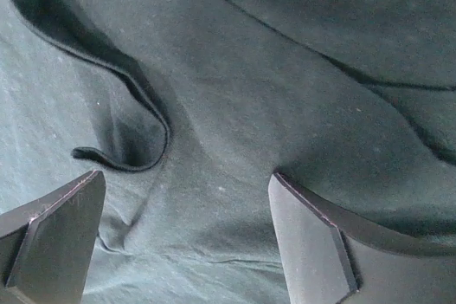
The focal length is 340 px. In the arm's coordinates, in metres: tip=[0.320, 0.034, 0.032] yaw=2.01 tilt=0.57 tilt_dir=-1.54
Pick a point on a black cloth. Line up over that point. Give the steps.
Black cloth: pixel (171, 52)
Going straight down, the gripper lands at: (204, 156)
Error right in the picture ≈ -0.016 m
Error up in the picture ≈ 0.049 m
Picture right, in the arm's axes = (cos(yaw), sin(yaw)) = (cos(2.01), sin(2.01)) = (-0.425, 0.905)
Picture up, in the arm's axes = (-sin(yaw), cos(yaw)) = (-0.905, -0.425)
Move = error right × picture right + error up × picture up = -0.016 × (-0.425, 0.905) + 0.049 × (-0.905, -0.425) = (-0.038, -0.035) m
New position = tip + move = (0.320, 0.034) + (-0.038, -0.035) = (0.282, -0.001) m
Distance to move = √((-0.038)² + (-0.035)²) = 0.052 m
Lined up before the move (within 0.02 m)? 0.052 ≥ 0.02, so no
